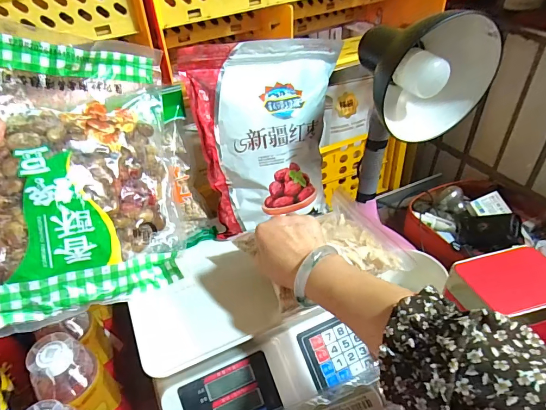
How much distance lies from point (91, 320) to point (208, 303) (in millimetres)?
139

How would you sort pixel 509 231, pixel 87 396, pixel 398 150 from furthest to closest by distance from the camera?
pixel 398 150
pixel 509 231
pixel 87 396

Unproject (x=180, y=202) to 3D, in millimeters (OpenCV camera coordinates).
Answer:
(-129, -4, 500)

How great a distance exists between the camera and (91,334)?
404 millimetres

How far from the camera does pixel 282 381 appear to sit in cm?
43.2

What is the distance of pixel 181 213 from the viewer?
0.50m

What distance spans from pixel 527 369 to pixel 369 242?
0.26 m

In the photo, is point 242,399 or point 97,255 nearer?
point 97,255

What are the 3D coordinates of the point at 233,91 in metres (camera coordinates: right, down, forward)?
(-0.053, -0.148, 0.473)

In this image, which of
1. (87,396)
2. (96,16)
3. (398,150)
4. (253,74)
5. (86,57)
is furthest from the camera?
(398,150)

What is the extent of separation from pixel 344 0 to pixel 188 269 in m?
0.51

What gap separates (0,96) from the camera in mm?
263

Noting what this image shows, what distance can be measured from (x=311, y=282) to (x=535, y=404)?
18.2 centimetres

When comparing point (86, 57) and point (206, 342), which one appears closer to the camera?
point (86, 57)

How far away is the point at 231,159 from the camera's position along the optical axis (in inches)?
19.39

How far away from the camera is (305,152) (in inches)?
20.63

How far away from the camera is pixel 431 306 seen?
28.4 centimetres

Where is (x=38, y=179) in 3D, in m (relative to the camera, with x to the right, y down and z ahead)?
(-0.173, -0.019, 0.256)

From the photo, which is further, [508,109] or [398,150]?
[398,150]

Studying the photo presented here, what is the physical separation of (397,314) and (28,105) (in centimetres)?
33.1

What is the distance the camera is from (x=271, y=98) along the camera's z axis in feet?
1.60

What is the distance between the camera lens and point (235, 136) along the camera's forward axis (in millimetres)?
483

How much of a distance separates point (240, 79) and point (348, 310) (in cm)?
32.0
